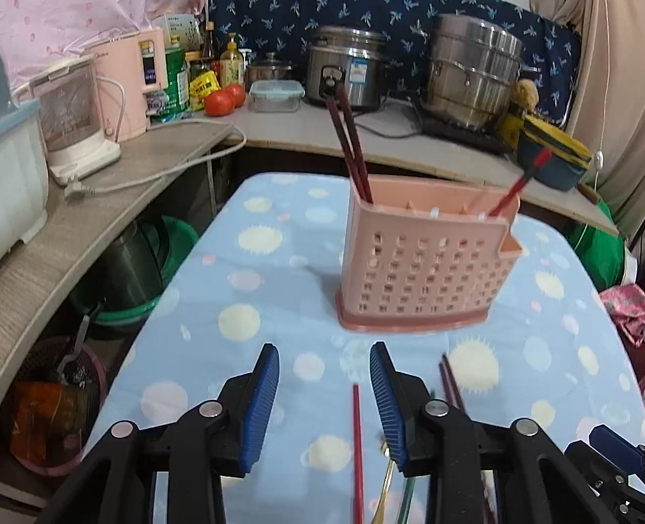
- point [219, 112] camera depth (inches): 28.4
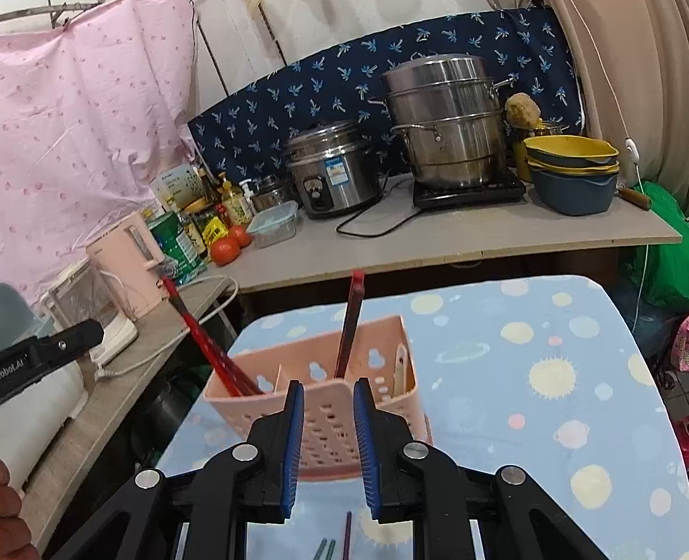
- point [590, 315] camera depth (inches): 14.4
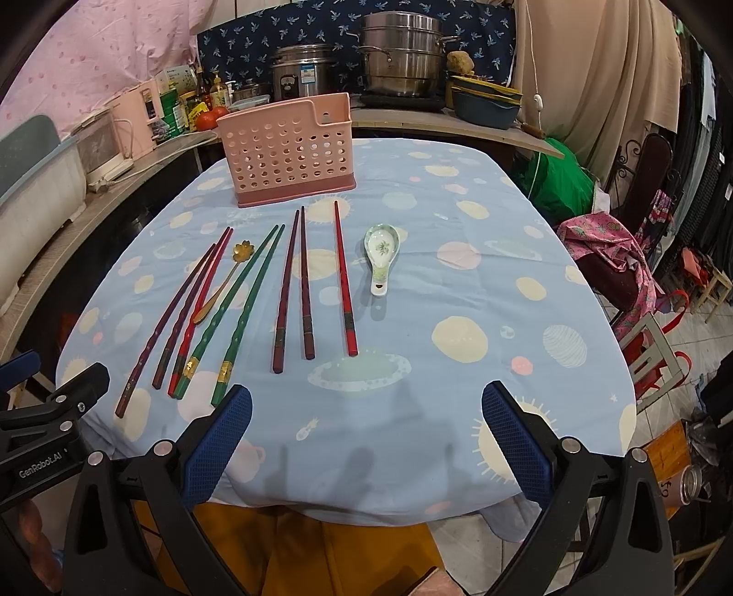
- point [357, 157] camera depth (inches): 19.7
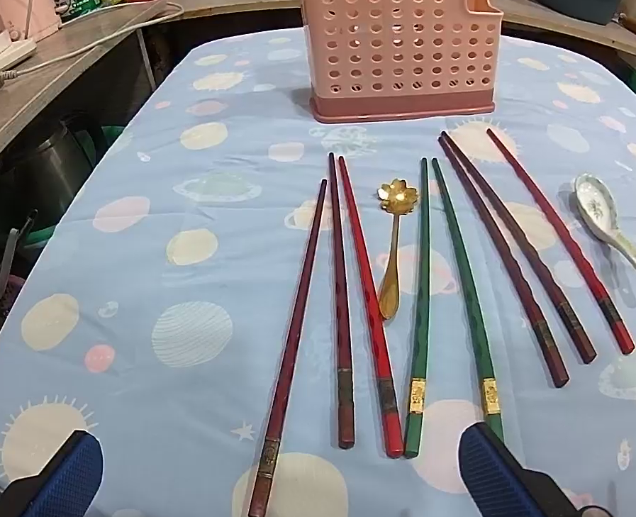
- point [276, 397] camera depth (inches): 8.2
